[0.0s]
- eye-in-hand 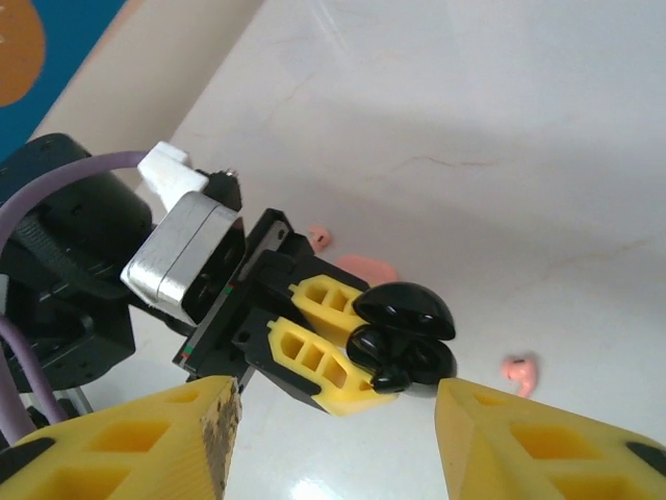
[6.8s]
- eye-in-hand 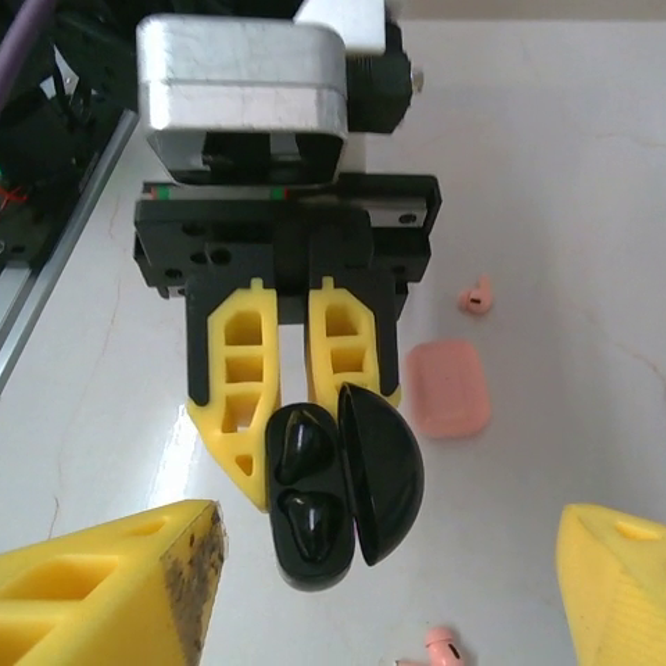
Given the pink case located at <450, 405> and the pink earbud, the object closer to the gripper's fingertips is the pink case.
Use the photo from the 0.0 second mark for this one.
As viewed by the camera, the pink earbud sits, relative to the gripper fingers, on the right.
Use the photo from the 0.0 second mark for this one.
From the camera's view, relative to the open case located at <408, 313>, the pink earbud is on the right.
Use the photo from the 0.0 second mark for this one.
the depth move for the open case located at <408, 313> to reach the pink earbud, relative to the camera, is farther
